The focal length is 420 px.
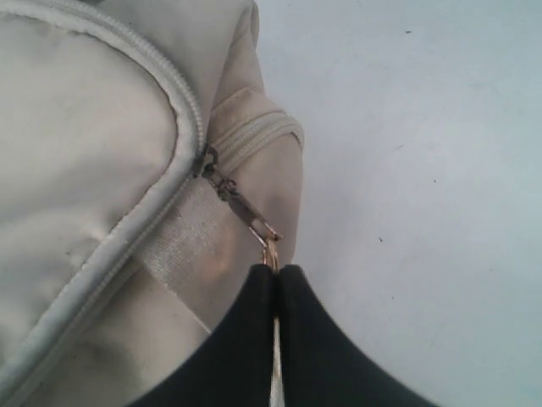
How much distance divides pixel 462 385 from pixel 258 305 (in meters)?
0.214

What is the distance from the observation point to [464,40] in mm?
398

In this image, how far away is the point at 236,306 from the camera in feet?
0.301

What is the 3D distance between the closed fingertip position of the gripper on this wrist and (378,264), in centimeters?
18.2

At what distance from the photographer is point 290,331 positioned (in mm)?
83

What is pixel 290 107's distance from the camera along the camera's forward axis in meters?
0.358

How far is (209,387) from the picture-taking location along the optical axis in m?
0.063

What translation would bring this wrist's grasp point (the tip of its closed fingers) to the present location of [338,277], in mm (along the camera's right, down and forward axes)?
(44, 31, 162)

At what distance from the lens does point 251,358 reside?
0.238 ft

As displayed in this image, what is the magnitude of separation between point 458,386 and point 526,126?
216 millimetres

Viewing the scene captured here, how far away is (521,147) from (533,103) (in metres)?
0.053

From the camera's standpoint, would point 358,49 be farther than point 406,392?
Yes

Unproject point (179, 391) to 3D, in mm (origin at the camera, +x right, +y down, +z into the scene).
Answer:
(-13, 31, 62)

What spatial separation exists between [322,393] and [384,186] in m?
0.269

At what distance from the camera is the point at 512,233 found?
0.295 metres

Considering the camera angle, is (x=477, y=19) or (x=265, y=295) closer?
(x=265, y=295)

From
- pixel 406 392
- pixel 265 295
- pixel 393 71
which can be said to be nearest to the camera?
pixel 406 392

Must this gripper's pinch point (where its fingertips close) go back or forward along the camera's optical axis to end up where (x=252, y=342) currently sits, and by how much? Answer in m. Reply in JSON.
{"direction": "back", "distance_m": 0.042}

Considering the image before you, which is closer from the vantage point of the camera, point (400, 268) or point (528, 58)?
point (400, 268)

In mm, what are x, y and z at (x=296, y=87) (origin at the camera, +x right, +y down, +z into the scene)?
(24, -86, 370)

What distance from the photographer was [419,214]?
1.001 ft

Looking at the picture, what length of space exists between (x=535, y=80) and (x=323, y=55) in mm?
188

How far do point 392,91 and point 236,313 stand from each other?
32.0 cm

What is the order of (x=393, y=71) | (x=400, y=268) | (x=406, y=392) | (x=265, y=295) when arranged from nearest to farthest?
(x=406, y=392)
(x=265, y=295)
(x=400, y=268)
(x=393, y=71)

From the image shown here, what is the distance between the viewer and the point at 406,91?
1.202ft

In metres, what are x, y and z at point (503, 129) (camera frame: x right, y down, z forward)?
(0.191, -0.045, 0.344)

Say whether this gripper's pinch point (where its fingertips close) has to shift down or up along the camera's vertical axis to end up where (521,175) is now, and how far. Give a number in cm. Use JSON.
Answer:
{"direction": "up", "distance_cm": 3.9}
